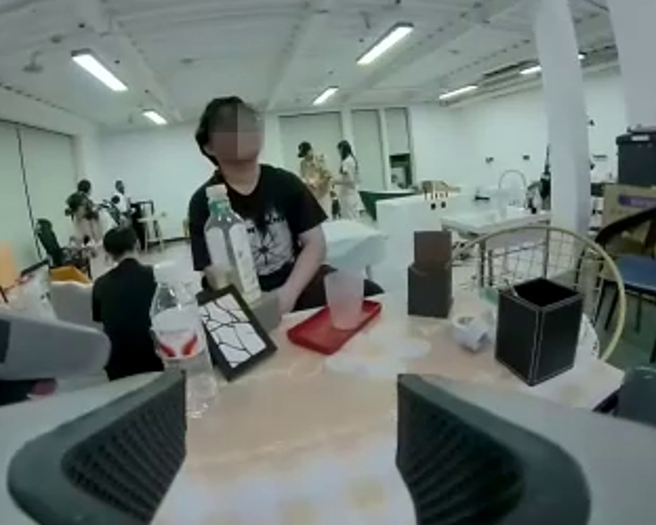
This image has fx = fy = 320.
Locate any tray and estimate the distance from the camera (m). (333, 337), 0.60m
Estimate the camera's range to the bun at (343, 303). can't see any bun
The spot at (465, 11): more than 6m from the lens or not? no
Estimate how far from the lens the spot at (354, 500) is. approximately 0.29m
